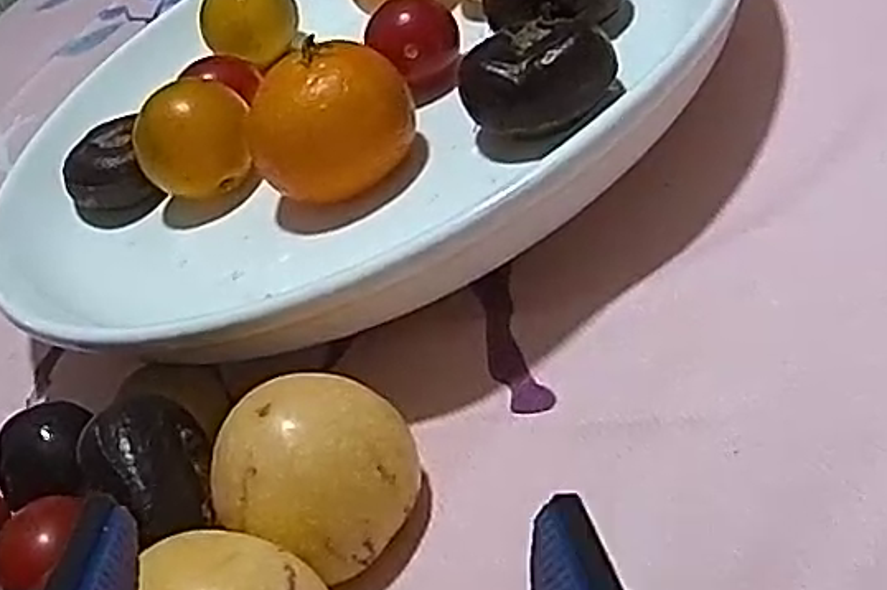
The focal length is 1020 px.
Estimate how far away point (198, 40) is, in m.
0.401
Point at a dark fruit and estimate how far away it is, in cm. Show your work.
Position in the image: (528, 83)
Edges: (464, 103), (613, 55)
Size in pixels = sqrt((613 - 464)^2 + (103 - 55)^2) = 157 px
Real size ≈ 4.0 cm
Depth = focal length * real size / size in pixels = 1020 * 4.0 / 157 = 26.0 cm
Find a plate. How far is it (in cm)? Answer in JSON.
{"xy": [464, 216], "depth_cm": 19.5}
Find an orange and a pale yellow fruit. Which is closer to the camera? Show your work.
Orange: pixel (335, 112), depth ≈ 26.0 cm
Pale yellow fruit: pixel (317, 468), depth ≈ 17.8 cm
Comparison: 17.8 < 26.0
Answer: pale yellow fruit
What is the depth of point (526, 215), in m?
0.205
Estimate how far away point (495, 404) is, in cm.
21.0
